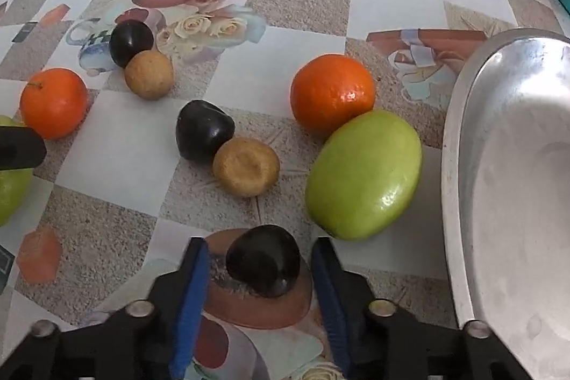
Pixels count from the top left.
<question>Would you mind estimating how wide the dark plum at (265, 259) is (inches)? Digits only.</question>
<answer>1.0</answer>
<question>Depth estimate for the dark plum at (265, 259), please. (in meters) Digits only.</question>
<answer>0.109</answer>
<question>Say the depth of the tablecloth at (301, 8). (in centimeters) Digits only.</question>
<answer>18.5</answer>
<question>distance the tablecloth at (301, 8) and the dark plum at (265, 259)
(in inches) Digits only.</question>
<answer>5.9</answer>
